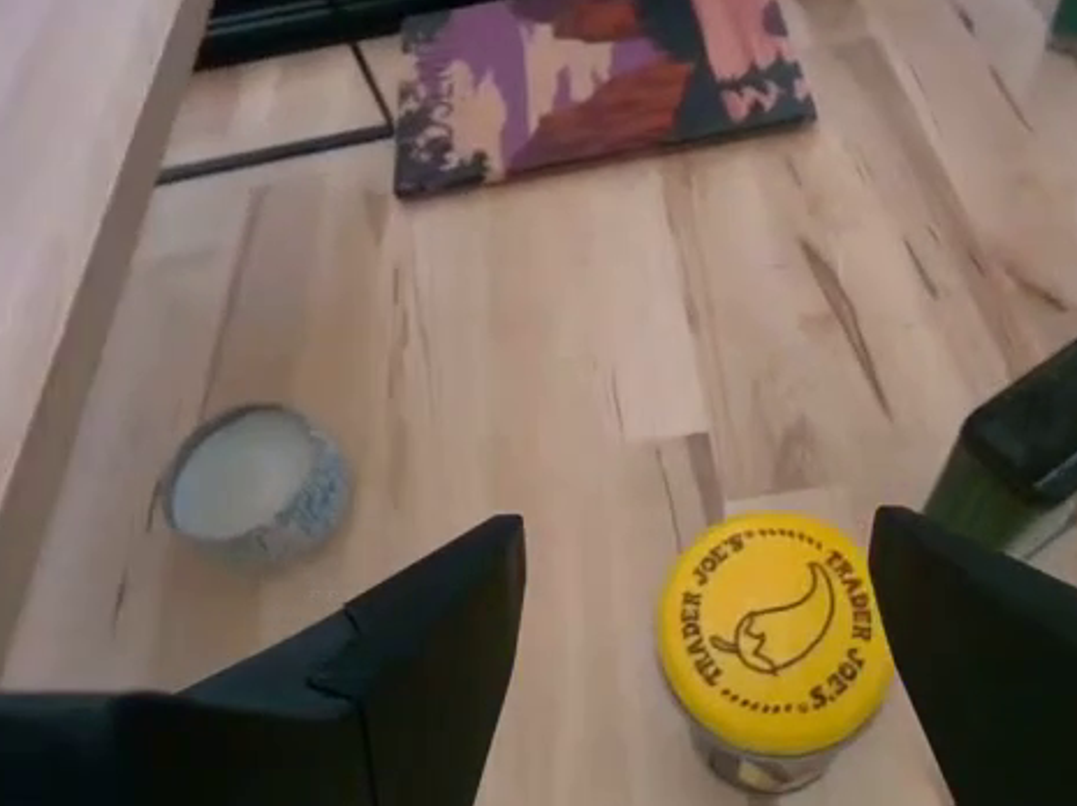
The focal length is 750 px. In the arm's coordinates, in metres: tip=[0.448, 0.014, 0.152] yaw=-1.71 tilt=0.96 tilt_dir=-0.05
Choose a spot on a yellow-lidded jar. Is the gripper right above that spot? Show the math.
Yellow-lidded jar: at (777, 658)
Going straight down, the gripper lands at: (721, 642)
Offset right in the image ≈ 0.011 m
Offset up in the image ≈ -0.004 m
Image right, in the arm's axes = (cos(yaw), sin(yaw)) = (cos(-1.71), sin(-1.71)) = (-0.139, -0.990)
Image up, in the arm's axes = (-sin(yaw), cos(yaw)) = (0.990, -0.139)
Move = offset right * image right + offset up * image up = 0.011 * (-0.139, -0.990) + (-0.004) * (0.990, -0.139) = (-0.005, -0.010) m
New position = tip + move = (0.448, 0.014) + (-0.005, -0.010) = (0.443, 0.004) m
Distance to move = sqrt((-0.005)^2 + (-0.010)^2) = 0.011 m
Lined up (within 0.02 m)? 0.011 < 0.02, so yes
